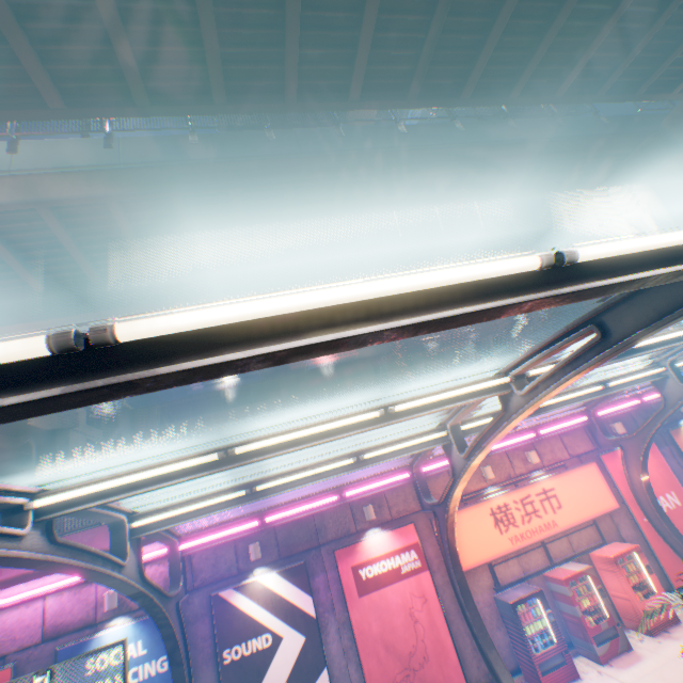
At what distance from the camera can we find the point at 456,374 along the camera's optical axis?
36969 millimetres

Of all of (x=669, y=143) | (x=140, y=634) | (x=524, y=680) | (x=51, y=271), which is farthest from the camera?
(x=669, y=143)

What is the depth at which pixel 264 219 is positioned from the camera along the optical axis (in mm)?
12367

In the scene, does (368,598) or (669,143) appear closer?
(368,598)

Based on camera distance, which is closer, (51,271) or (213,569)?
(213,569)

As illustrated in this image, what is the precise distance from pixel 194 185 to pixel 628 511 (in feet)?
59.8

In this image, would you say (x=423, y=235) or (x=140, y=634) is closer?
(x=140, y=634)

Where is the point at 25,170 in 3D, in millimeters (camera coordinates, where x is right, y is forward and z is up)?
(-9027, 9742, 4886)

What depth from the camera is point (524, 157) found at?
1349 centimetres

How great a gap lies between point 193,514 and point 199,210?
9.30 metres

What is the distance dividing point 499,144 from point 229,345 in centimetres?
1588

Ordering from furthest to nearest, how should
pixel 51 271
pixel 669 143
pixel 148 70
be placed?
pixel 669 143 → pixel 51 271 → pixel 148 70

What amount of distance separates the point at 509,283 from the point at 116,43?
30.3ft

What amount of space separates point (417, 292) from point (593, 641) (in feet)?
42.9

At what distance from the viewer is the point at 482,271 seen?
1.76 meters

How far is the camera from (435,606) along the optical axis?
394 inches

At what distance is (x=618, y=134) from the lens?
15227 millimetres

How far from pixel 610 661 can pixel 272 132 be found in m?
18.8

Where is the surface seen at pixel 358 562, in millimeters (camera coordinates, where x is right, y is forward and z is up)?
(495, 10211, -6621)

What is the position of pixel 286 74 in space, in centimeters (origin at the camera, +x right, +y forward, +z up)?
(-133, 825, 646)

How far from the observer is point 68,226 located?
10625mm

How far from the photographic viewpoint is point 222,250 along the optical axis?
13.2 metres

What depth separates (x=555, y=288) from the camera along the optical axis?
83.8 inches
